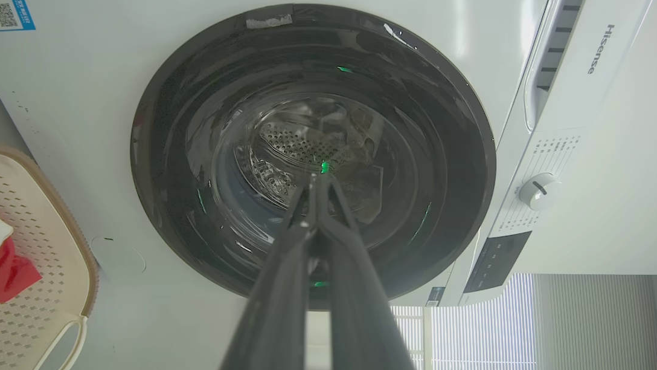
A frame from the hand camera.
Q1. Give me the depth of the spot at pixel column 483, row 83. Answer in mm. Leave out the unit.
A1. 360

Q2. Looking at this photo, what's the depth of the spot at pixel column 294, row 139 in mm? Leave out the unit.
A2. 465

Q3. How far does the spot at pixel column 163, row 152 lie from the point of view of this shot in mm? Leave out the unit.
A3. 412

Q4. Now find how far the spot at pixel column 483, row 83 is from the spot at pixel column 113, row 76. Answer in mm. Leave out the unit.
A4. 484

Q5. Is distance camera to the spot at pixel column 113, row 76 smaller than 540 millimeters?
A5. Yes

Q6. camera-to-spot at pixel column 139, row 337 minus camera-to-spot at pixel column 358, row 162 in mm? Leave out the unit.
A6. 272

